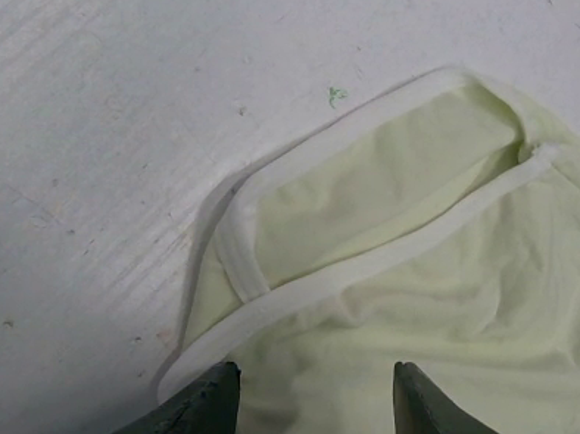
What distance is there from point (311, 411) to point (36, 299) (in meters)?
0.083

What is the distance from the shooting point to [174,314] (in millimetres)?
142

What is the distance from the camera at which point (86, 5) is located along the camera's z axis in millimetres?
130

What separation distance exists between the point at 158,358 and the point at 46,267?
33 millimetres

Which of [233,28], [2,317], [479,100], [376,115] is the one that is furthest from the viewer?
[479,100]

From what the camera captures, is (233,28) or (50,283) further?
(233,28)

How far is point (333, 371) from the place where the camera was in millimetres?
171

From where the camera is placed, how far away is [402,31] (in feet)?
0.609

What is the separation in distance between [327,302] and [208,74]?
0.233 feet

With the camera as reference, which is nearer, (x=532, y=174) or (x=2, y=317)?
(x=2, y=317)

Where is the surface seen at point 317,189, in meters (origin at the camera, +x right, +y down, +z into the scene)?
(0.008, -0.008, 0.166)

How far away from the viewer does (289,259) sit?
16.1cm

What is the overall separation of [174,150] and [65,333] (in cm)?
4.8

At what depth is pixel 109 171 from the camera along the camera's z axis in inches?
5.24

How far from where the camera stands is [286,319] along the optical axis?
0.527 feet

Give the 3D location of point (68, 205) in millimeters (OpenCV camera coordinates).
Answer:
(-47, -2, 128)

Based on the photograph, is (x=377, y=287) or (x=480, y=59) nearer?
(x=377, y=287)

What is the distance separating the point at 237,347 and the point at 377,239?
0.057m

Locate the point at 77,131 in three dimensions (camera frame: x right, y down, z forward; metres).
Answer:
(-0.045, -0.018, 0.129)

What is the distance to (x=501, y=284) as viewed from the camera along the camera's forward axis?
216 mm

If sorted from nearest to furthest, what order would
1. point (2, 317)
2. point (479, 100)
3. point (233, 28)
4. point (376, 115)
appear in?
point (2, 317) < point (233, 28) < point (376, 115) < point (479, 100)

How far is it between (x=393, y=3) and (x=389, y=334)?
4.13 inches

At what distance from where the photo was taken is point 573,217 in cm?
24.8
